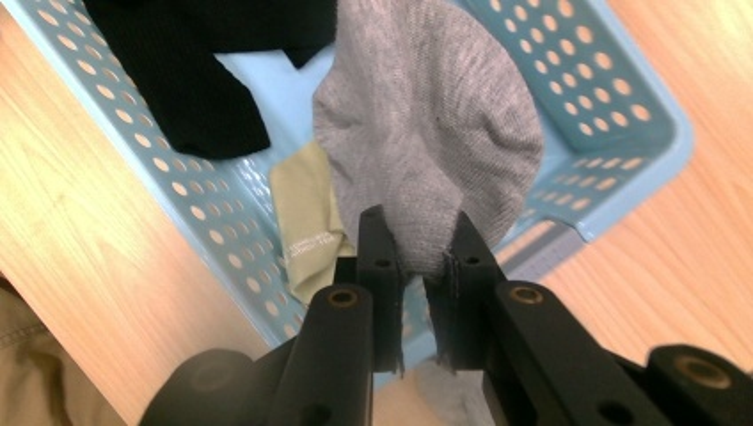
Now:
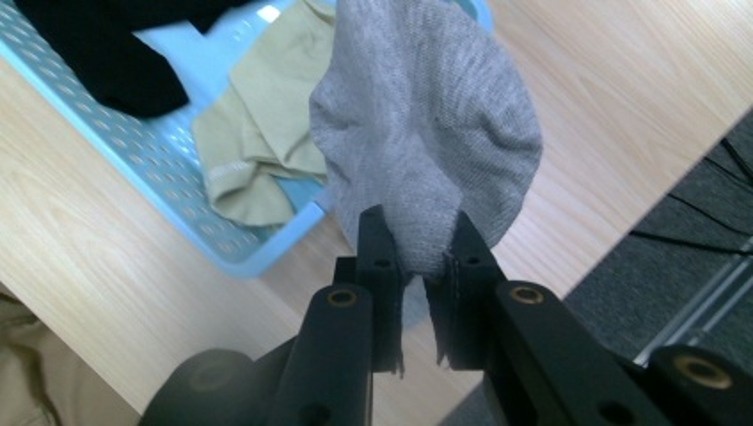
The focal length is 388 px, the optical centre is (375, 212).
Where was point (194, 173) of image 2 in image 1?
[269, 235]
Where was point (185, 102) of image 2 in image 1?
[266, 145]
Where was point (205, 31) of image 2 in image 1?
[300, 65]
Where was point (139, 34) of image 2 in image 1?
[222, 58]
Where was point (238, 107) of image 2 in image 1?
[328, 162]
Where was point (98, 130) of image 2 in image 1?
[177, 199]
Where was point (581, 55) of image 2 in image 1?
[742, 159]
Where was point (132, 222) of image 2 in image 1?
[186, 271]
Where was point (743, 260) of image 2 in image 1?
out of view
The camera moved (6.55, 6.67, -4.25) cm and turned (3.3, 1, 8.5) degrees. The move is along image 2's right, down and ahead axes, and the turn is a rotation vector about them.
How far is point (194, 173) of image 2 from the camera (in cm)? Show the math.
In image 1: (269, 235)
Lens distortion: small
Corrected for the turn = (269, 235) rotated by (-3.3, -1, -8.5) degrees = (267, 274)
Parallax in y = 274 - 173 = 101 px
Pixels from centre = 274 - 212 = 62 px
Depth = (focal length * move down - pixels from centre * move ahead) / parallax = (388 * 6.67 - 62 * (-4.25)) / 101 = (2587.96 - (-263.5)) / 101 = 2851.46 / 101 = 28.2 cm
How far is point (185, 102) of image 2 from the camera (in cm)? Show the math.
In image 1: (266, 145)
Lens distortion: small
Corrected for the turn = (266, 145) rotated by (-3.3, -1, -8.5) degrees = (252, 185)
Parallax in y = 185 - 102 = 83 px
Pixels from centre = 185 - 212 = -27 px
Depth = (focal length * move down - pixels from centre * move ahead) / parallax = (388 * 6.67 - (-27) * (-4.25)) / 83 = (2587.96 - 114.75) / 83 = 2473.21 / 83 = 29.8 cm
